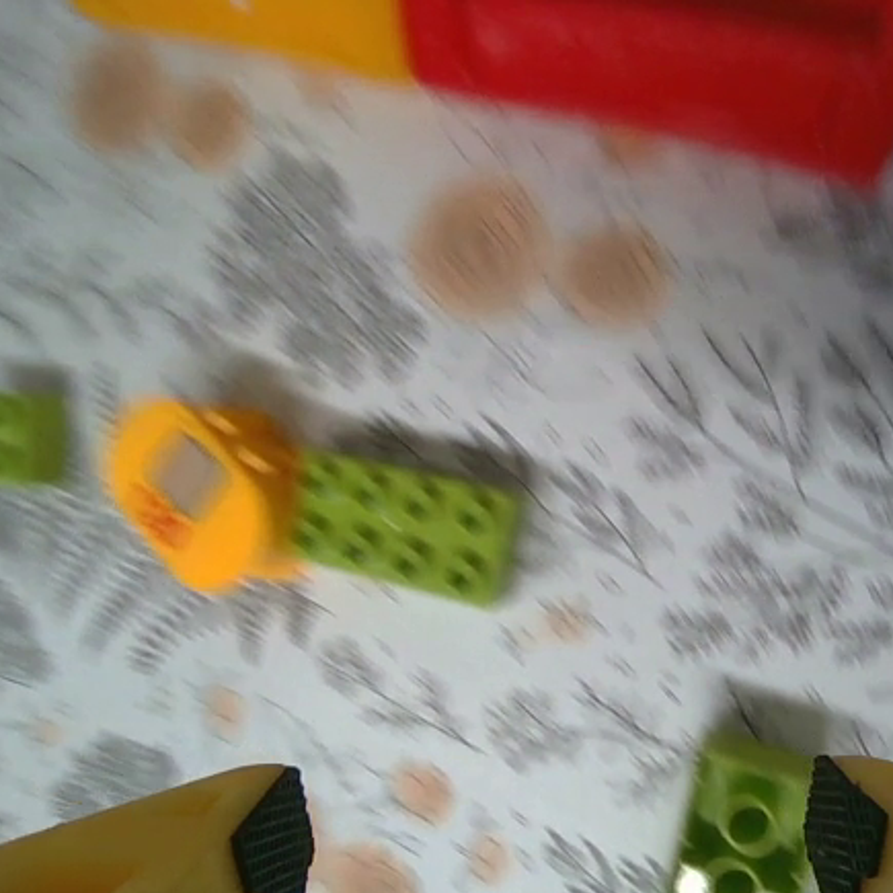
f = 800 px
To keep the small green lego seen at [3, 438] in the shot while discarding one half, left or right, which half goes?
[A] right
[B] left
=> [A] right
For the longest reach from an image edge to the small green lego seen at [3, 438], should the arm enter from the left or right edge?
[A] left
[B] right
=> [B] right
